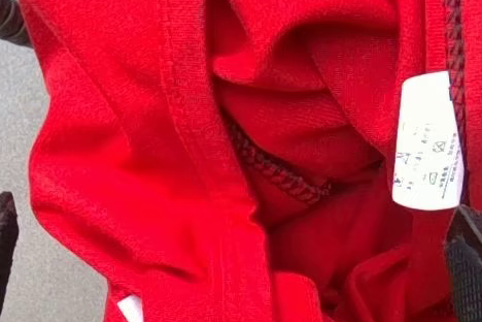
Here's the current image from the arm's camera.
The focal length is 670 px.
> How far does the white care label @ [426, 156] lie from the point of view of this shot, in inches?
It's roughly 5.5 in from the lens.
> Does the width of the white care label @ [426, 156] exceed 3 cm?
No
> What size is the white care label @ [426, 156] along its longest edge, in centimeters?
Maybe 2.9 cm.
